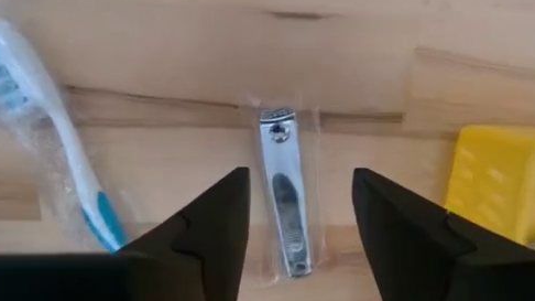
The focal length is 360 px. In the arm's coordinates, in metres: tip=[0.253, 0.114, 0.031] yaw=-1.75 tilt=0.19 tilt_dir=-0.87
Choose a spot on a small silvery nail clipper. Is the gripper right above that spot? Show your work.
Small silvery nail clipper: pixel (282, 191)
Going straight down, the gripper lands at: (287, 157)
Offset right in the image: about -0.002 m
Offset up in the image: about -0.015 m
Image right, in the arm's axes = (cos(yaw), sin(yaw)) = (cos(-1.75), sin(-1.75)) = (-0.178, -0.984)
Image up, in the arm's axes = (-sin(yaw), cos(yaw)) = (0.984, -0.178)
Move = offset right * image right + offset up * image up = -0.002 * (-0.178, -0.984) + (-0.015) * (0.984, -0.178) = (-0.014, 0.005) m
Goal = tip + move = (0.253, 0.114) + (-0.014, 0.005) = (0.239, 0.119) m
Distance to move = sqrt((-0.014)^2 + 0.005^2) = 0.015 m
Lined up (within 0.02 m)? 0.015 < 0.02, so yes
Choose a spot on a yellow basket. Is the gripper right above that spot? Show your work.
Yellow basket: pixel (527, 187)
Going straight down, the gripper lands at: (287, 157)
Offset right in the image: about 0.060 m
Offset up in the image: about 0.004 m
Image right, in the arm's axes = (cos(yaw), sin(yaw)) = (cos(-1.75), sin(-1.75)) = (-0.178, -0.984)
Image up, in the arm's axes = (-sin(yaw), cos(yaw)) = (0.984, -0.178)
Move = offset right * image right + offset up * image up = 0.060 * (-0.178, -0.984) + 0.004 * (0.984, -0.178) = (-0.007, -0.060) m
Goal = tip + move = (0.253, 0.114) + (-0.007, -0.060) = (0.246, 0.054) m
Distance to move = sqrt((-0.007)^2 + (-0.060)^2) = 0.060 m
Lined up (within 0.02 m)? 0.060 >= 0.02, so no
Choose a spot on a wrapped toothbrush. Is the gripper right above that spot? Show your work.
Wrapped toothbrush: pixel (46, 132)
Going straight down, the gripper lands at: (287, 157)
Offset right in the image: about -0.094 m
Offset up in the image: about 0.010 m
Image right, in the arm's axes = (cos(yaw), sin(yaw)) = (cos(-1.75), sin(-1.75)) = (-0.178, -0.984)
Image up, in the arm's axes = (-sin(yaw), cos(yaw)) = (0.984, -0.178)
Move = offset right * image right + offset up * image up = -0.094 * (-0.178, -0.984) + 0.010 * (0.984, -0.178) = (0.027, 0.091) m
Goal = tip + move = (0.253, 0.114) + (0.027, 0.091) = (0.280, 0.205) m
Distance to move = sqrt(0.027^2 + 0.091^2) = 0.095 m
Lined up (within 0.02 m)? 0.095 >= 0.02, so no
